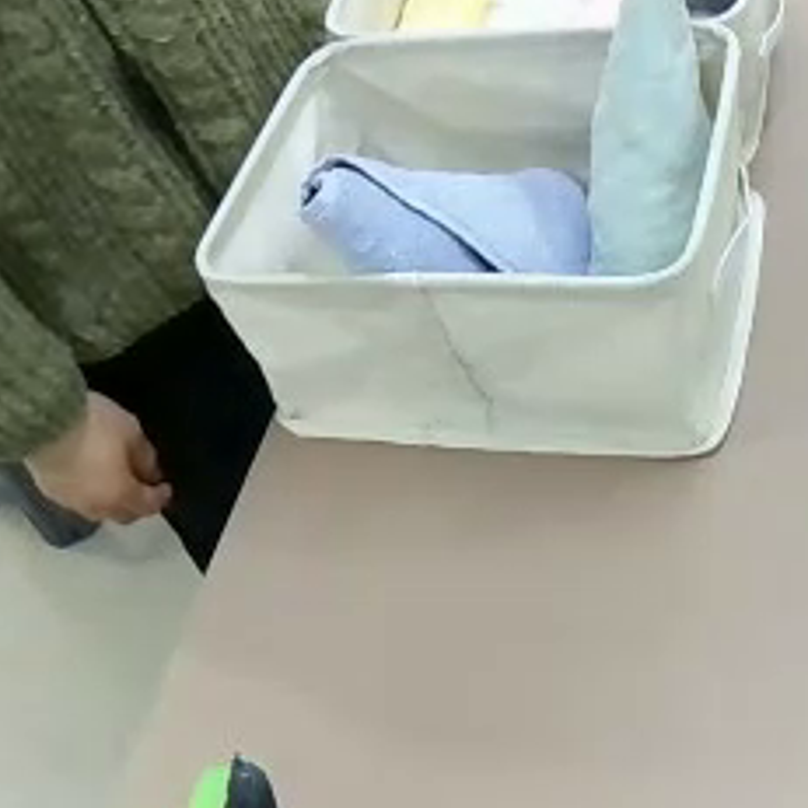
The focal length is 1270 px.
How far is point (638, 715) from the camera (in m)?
0.608
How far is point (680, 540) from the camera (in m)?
0.667
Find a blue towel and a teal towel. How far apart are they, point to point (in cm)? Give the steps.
Blue towel: pixel (393, 218), depth ≈ 64.4 cm
Teal towel: pixel (648, 127), depth ≈ 67.5 cm
Offset in the image plane ≈ 14.6 cm
Depth offset = 67.5 - 64.4 = 3.1 cm
Distance = √(offset in the image plane² + depth offset²) = √(14.6² + 3.1²) = 14.9 cm
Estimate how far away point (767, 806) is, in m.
0.563
